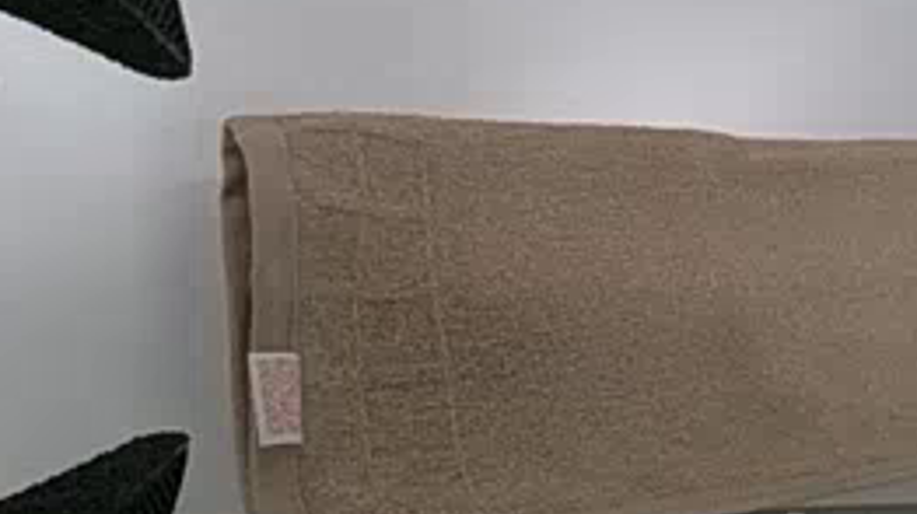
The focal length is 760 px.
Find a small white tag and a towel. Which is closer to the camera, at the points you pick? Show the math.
Small white tag: pixel (278, 400), depth: about 24.6 cm
Towel: pixel (617, 312), depth: about 30.7 cm
Comparison: 24.6 < 30.7
Answer: small white tag
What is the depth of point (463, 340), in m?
0.28
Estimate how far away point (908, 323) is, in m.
0.36
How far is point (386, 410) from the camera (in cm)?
25.9
